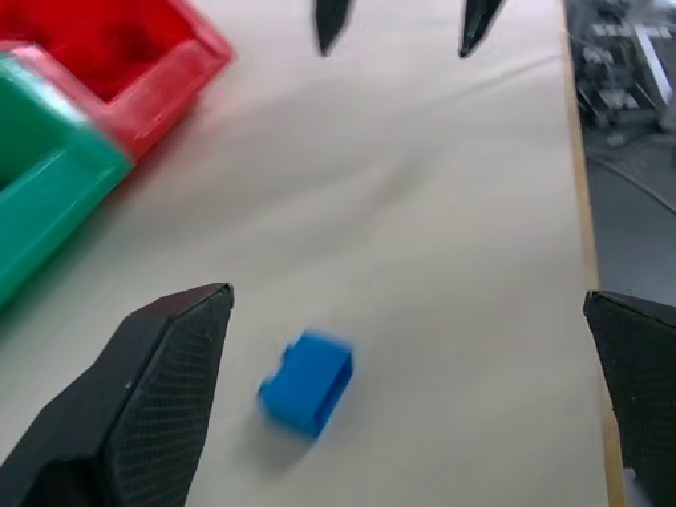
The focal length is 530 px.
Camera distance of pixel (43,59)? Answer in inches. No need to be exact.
11 inches.

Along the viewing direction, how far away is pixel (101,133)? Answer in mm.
258 millimetres.

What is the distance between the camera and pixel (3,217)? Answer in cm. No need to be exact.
22 centimetres.

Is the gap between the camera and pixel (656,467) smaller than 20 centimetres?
Yes.

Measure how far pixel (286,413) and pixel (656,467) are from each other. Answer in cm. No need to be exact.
12 centimetres.

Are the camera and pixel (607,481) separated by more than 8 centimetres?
Yes.

